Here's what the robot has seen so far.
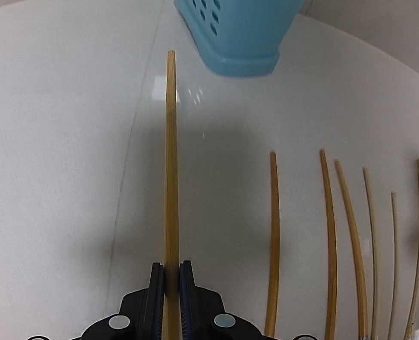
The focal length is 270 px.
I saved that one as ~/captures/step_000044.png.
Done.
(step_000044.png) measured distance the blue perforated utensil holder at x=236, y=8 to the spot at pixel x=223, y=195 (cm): 16
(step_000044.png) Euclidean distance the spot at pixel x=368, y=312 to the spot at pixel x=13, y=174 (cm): 34
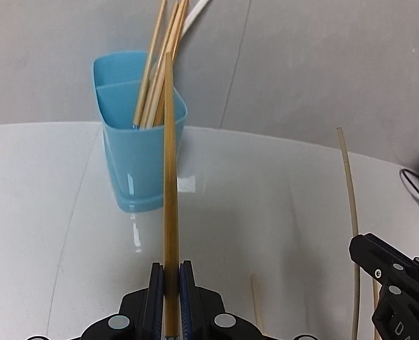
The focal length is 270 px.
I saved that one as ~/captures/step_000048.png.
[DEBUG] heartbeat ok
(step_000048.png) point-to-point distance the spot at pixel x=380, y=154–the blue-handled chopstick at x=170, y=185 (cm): 52
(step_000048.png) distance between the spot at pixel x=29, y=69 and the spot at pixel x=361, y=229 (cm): 56
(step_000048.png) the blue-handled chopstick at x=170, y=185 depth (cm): 13
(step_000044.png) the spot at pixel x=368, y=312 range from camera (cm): 18
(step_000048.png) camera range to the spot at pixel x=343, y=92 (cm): 37
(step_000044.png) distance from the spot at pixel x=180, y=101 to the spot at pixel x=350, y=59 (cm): 27
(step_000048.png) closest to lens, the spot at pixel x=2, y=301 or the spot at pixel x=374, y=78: spot at pixel x=2, y=301
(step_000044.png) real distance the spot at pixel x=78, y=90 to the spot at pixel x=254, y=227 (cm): 20
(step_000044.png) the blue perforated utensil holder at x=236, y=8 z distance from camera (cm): 20
